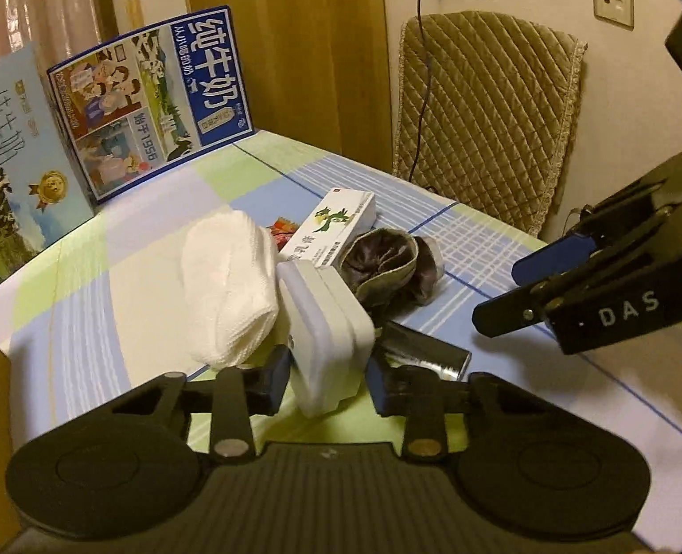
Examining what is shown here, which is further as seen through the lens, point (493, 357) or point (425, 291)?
point (425, 291)

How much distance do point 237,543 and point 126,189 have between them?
50.7 centimetres

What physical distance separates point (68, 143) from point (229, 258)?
372 millimetres

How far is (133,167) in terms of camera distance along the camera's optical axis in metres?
0.40

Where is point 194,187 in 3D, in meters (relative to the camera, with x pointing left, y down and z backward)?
(0.183, -0.112, -0.375)

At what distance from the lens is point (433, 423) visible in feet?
0.23

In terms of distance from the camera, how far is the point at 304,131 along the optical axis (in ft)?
2.24

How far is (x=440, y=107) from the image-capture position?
0.65m

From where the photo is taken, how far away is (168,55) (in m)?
0.34

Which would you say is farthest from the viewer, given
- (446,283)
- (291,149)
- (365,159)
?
(365,159)

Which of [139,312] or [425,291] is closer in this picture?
[425,291]

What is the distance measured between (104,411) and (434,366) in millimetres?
155

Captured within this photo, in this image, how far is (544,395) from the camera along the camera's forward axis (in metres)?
0.15

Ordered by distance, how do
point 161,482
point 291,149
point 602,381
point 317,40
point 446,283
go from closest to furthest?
point 161,482, point 602,381, point 446,283, point 291,149, point 317,40

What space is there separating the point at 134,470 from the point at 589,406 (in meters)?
0.21

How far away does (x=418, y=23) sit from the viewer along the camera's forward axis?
562 millimetres

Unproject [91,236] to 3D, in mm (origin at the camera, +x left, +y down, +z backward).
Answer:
(311, -50, -324)

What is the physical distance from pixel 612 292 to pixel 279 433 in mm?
160

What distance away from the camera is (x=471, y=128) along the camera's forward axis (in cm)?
62.2

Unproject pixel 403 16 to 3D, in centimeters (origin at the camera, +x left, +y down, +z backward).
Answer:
(-16.3, -64.3, -62.2)

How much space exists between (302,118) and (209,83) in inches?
11.31

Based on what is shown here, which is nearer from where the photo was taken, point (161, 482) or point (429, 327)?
point (161, 482)

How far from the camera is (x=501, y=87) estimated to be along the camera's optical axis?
521mm
